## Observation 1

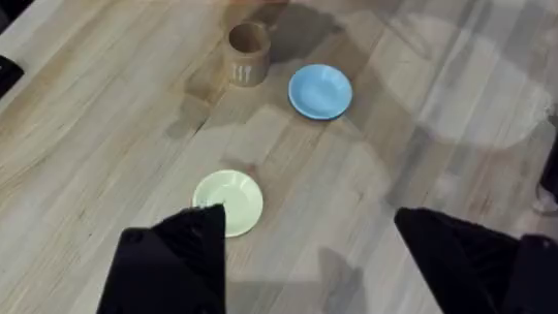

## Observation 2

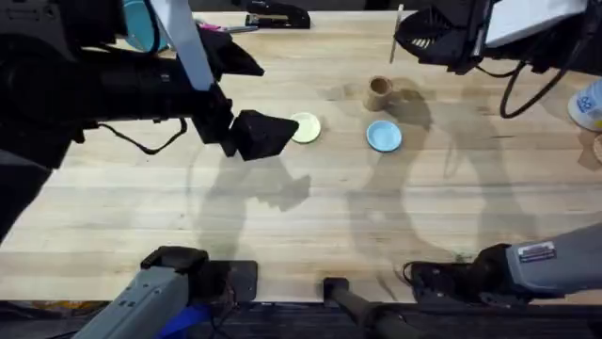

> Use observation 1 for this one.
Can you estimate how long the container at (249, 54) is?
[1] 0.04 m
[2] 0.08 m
2
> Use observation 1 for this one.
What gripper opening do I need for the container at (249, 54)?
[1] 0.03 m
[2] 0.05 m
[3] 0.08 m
2
